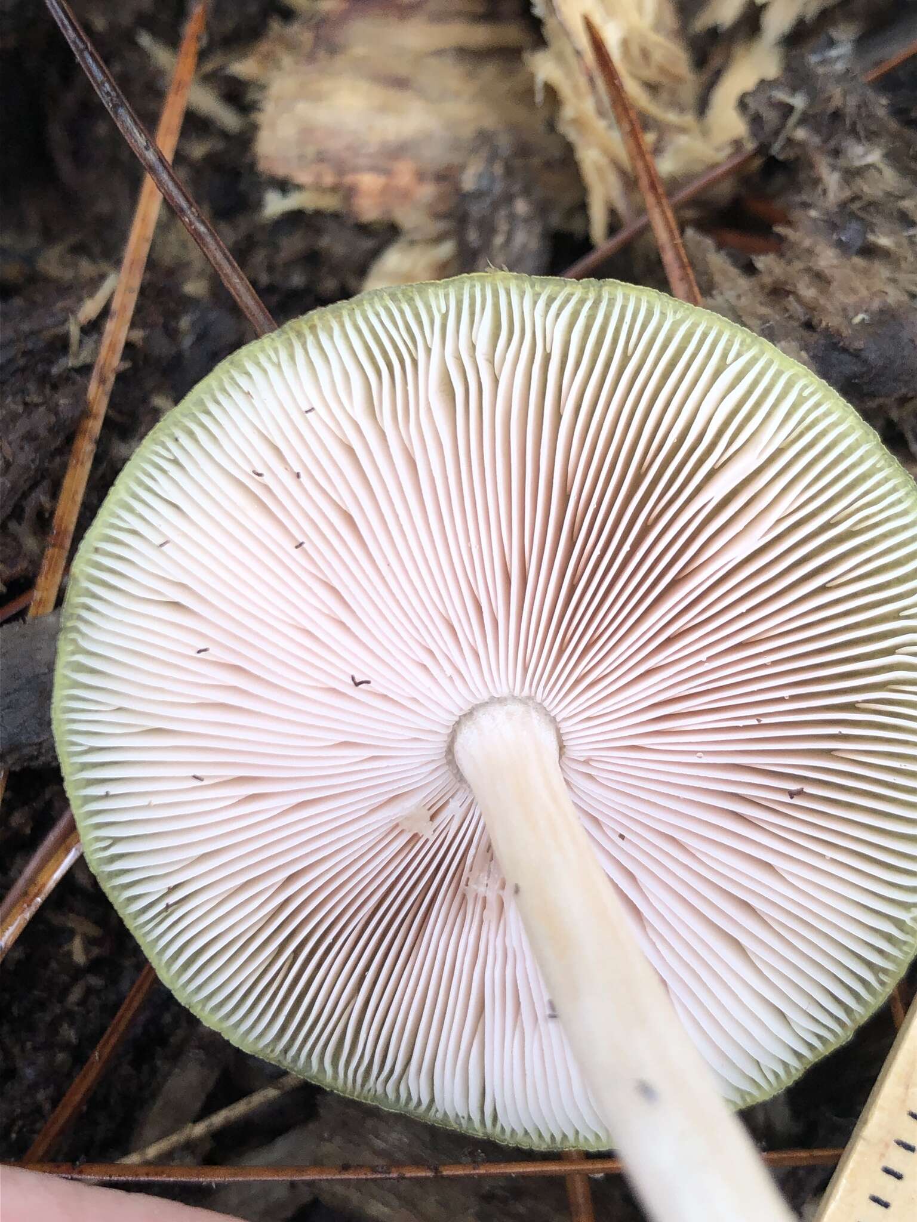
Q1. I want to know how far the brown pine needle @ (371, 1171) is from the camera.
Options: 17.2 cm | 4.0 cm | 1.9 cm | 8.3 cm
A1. 8.3 cm

